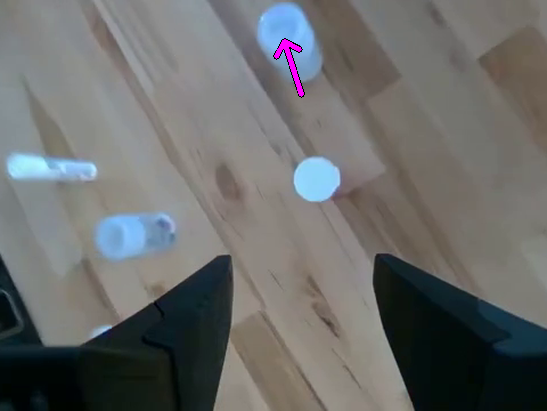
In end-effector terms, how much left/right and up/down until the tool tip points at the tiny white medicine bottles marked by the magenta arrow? 5 mm left; 70 mm up.
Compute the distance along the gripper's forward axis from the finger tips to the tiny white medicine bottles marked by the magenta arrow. 147 mm.
